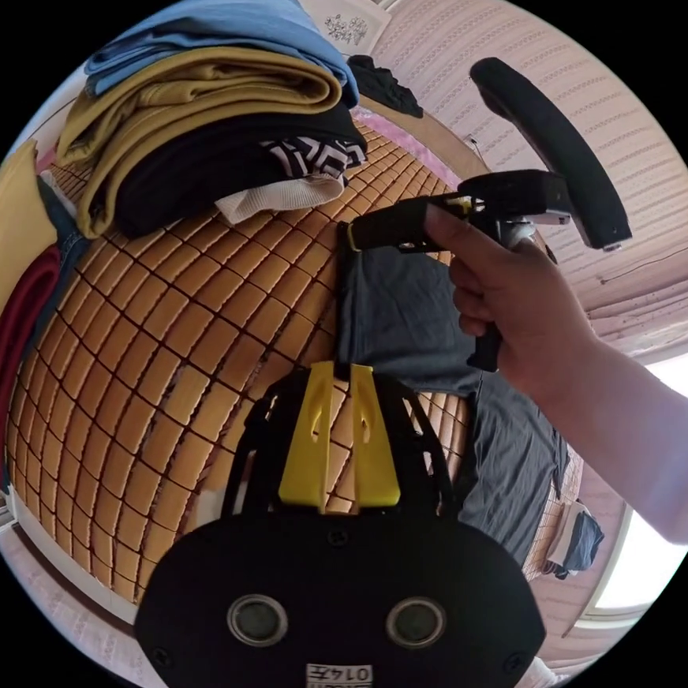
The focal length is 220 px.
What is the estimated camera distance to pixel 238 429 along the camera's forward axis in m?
0.16

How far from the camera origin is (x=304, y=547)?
0.126ft

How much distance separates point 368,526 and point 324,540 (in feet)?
0.04

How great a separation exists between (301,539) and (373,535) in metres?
0.02

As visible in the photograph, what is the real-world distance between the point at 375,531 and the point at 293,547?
0.068 feet

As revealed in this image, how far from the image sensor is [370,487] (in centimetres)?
5.9

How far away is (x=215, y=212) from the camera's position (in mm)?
194

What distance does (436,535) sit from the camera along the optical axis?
0.04 meters

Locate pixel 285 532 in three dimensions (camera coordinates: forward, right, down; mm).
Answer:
(42, -15, 47)

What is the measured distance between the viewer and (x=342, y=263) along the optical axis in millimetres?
243

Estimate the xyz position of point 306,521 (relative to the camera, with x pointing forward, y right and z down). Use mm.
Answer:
(45, -10, 45)

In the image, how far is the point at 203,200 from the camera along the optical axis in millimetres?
142

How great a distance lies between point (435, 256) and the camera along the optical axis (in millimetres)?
330

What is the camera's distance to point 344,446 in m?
0.19

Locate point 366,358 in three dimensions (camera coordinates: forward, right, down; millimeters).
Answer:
(224, 23, 15)
